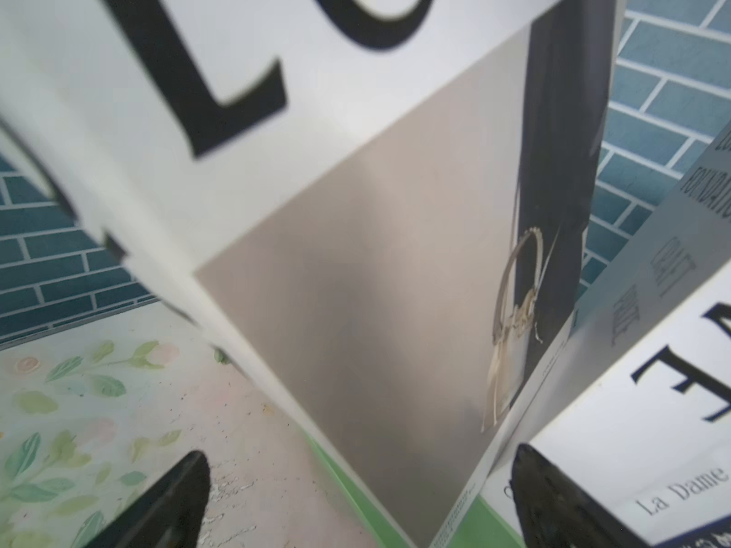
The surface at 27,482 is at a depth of 31.8 cm.
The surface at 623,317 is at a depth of 15.6 cm.
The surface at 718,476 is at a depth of 13.1 cm.
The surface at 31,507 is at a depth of 30.5 cm.
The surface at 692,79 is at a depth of 38.5 cm.
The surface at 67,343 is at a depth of 44.6 cm.
